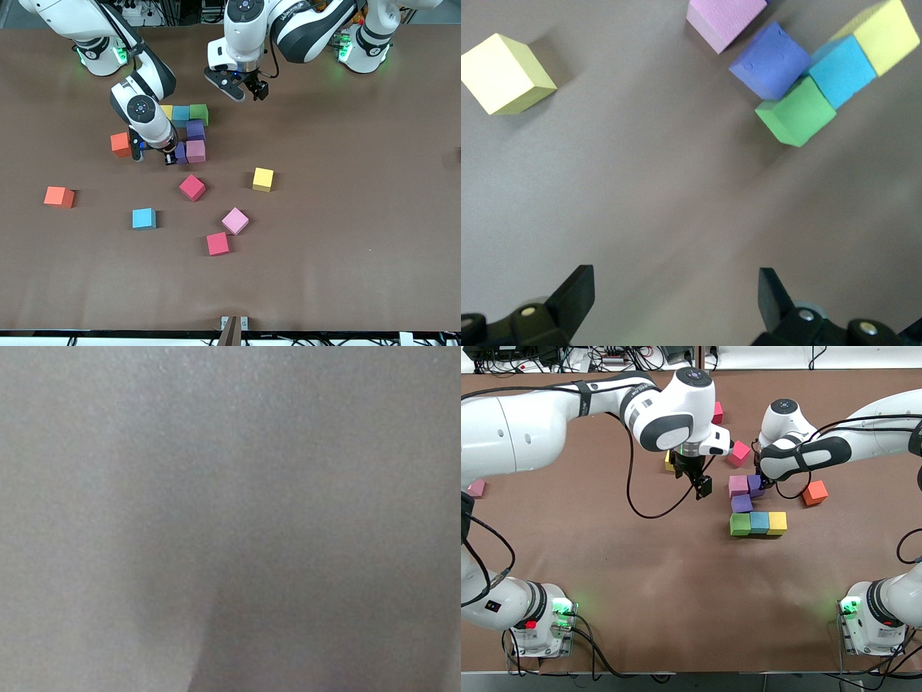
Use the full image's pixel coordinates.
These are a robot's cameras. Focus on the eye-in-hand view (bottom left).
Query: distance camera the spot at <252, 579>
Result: 188 mm
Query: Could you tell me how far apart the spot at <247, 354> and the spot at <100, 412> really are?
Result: 41 mm
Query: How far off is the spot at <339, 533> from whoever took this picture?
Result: 186 mm
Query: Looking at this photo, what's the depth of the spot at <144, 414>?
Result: 187 mm
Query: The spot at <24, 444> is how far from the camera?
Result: 189 mm
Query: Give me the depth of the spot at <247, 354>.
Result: 184 mm
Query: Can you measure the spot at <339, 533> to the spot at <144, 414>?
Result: 60 mm
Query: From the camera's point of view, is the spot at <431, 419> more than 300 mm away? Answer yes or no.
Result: no
